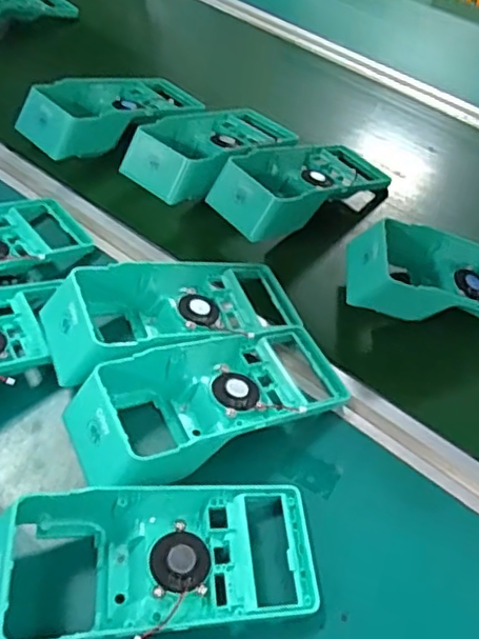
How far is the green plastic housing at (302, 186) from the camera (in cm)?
62.5
